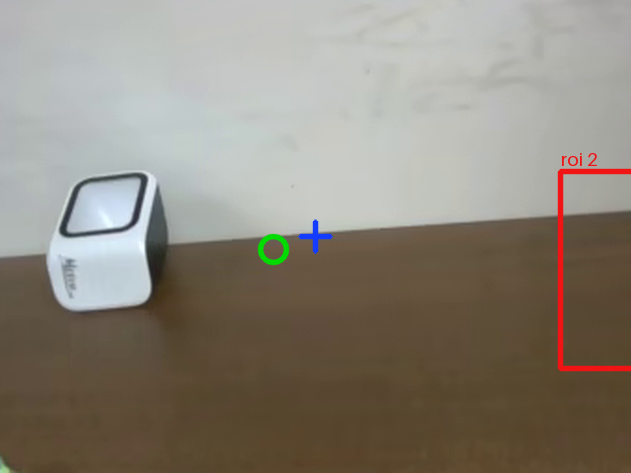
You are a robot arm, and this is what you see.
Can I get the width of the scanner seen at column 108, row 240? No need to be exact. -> 107 mm.
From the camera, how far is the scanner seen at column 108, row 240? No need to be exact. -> 522 mm.
